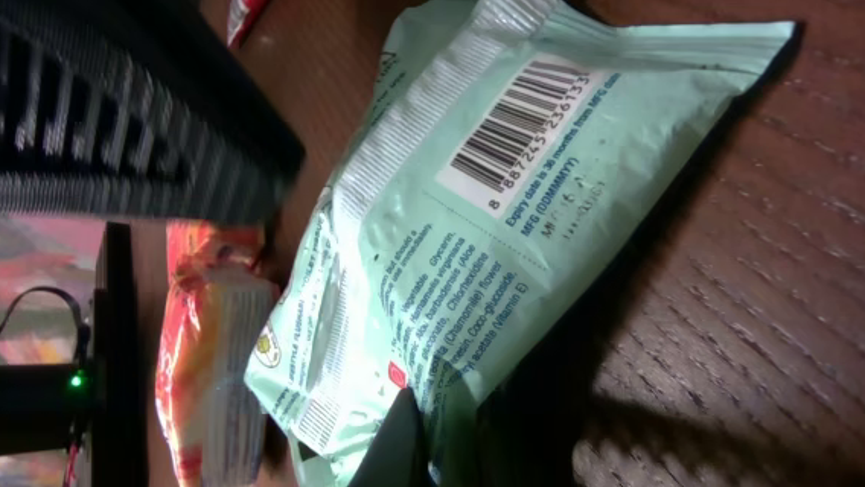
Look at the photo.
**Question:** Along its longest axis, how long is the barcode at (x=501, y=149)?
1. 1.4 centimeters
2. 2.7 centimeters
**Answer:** 2. 2.7 centimeters

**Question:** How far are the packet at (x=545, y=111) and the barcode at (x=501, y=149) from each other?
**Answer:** 0.9 centimeters

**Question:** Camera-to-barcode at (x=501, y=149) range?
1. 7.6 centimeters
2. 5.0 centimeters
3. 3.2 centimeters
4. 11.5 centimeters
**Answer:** 1. 7.6 centimeters

